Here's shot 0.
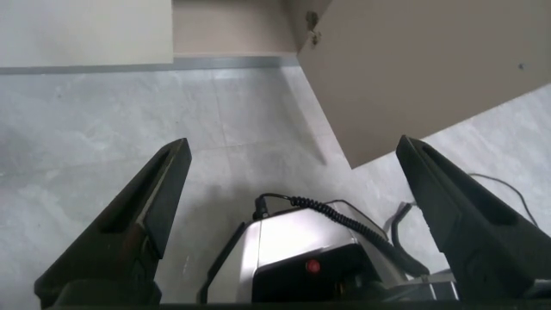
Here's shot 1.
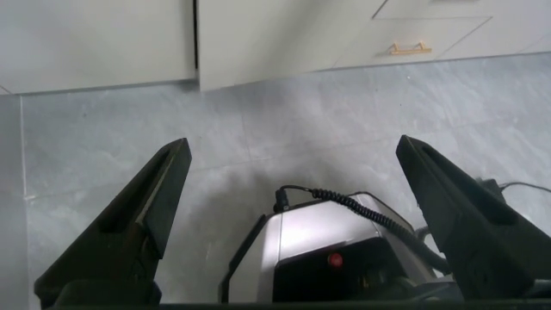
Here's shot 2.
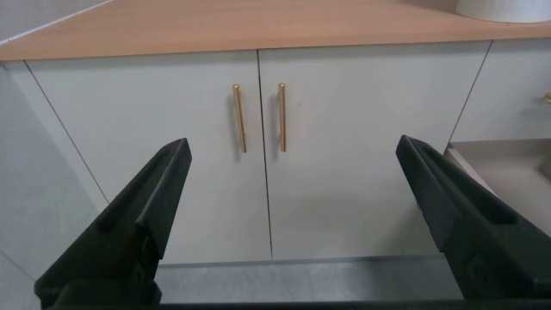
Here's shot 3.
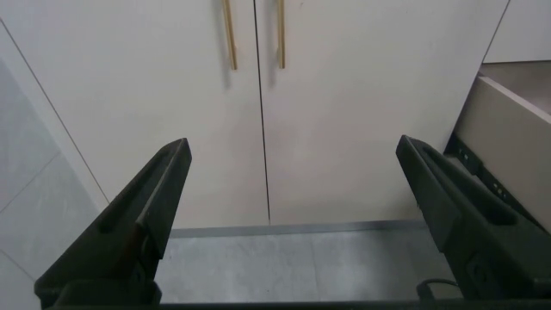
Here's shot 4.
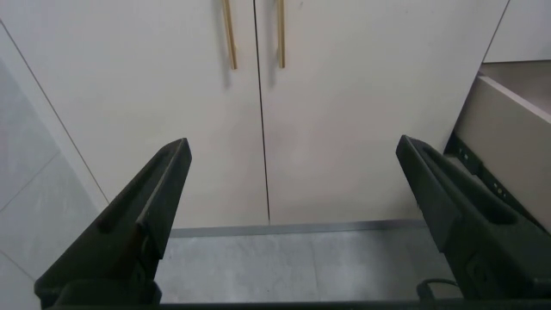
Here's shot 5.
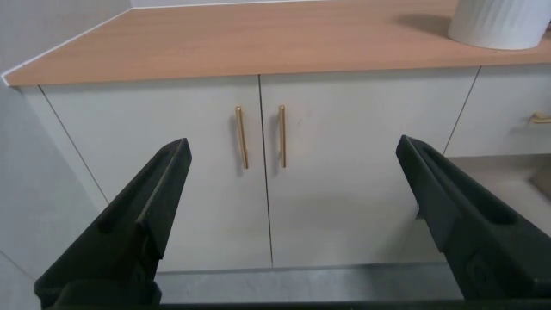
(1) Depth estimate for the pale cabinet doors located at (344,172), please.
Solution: About 647 millimeters
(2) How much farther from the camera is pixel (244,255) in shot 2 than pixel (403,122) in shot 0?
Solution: 254 millimeters
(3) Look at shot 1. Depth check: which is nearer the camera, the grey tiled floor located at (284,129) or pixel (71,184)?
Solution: Pixel (71,184)
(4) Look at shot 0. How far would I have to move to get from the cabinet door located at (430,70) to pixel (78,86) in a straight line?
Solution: About 862 millimeters
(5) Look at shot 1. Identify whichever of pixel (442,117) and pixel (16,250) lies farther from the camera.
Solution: Pixel (442,117)
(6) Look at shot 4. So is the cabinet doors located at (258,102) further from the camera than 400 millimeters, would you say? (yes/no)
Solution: Yes
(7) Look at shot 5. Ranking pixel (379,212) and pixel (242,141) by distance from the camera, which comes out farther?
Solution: Pixel (379,212)
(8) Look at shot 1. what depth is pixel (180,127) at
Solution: About 800 millimeters
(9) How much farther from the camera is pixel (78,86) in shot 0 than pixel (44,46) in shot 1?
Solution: 262 millimeters
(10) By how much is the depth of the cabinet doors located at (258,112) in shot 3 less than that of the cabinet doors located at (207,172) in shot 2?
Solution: 89 millimeters
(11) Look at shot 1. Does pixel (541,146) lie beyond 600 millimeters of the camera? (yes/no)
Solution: Yes
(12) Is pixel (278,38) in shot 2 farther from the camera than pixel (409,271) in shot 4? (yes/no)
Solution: No
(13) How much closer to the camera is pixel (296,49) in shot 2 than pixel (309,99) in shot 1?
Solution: 461 millimeters
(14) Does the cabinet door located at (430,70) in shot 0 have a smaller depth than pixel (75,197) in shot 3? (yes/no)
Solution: Yes
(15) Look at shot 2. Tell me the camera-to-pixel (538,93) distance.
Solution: About 530 millimeters
